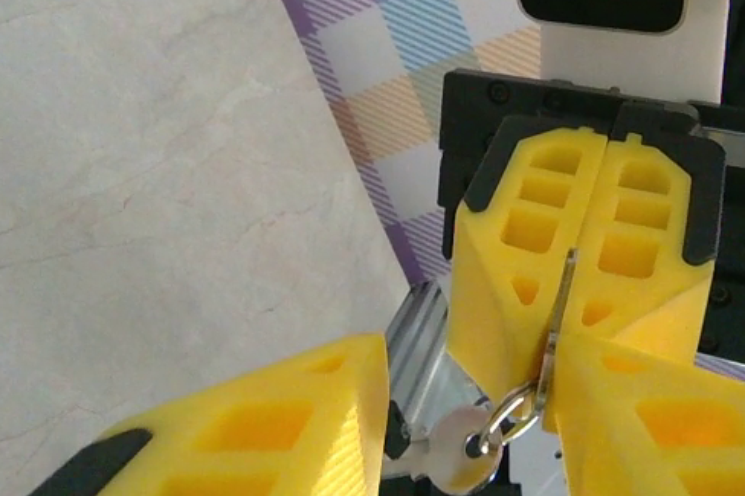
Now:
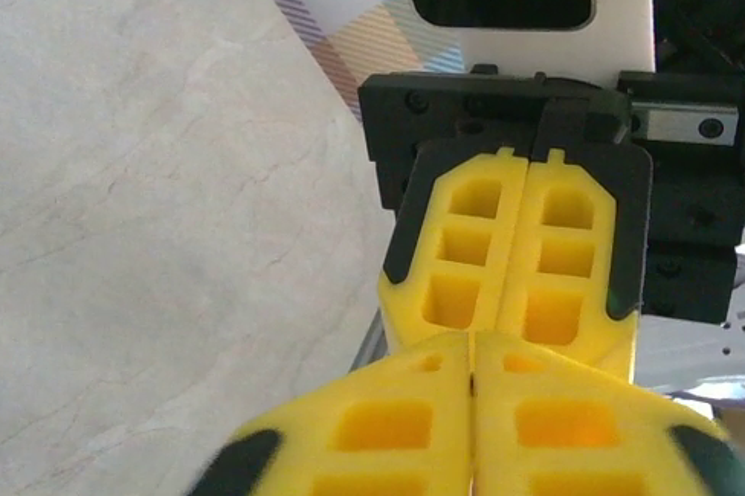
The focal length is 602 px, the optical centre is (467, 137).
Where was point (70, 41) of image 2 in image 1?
[118, 51]
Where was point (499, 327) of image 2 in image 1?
moved
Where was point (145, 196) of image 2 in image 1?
[157, 217]
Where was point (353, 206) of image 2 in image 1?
[348, 269]
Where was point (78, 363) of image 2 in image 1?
[58, 383]
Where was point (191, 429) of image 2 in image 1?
hidden
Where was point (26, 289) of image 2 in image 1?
[25, 291]
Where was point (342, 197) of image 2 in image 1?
[339, 257]
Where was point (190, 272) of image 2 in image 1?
[185, 305]
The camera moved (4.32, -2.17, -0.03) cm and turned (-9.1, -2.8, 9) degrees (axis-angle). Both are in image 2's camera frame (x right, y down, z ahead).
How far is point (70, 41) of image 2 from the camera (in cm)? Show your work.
In image 1: (118, 51)
Lens distortion: small
Without the rotation = (118, 51) rotated by (9.1, 2.8, -9) degrees = (131, 9)
Shift in x = 131 - 70 = 61 px
Pixels from centre = 131 - 467 = -336 px
Depth = (focal length * move right - pixels from centre * move ahead) / shift = (602 * 4.32 - (-336) * (-0.03)) / 61 = (2600.64 - 10.08) / 61 = 2590.56 / 61 = 42.5 cm
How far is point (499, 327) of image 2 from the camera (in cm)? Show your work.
In image 1: it moved, so can't triangulate
Depth ~ 10.8 cm
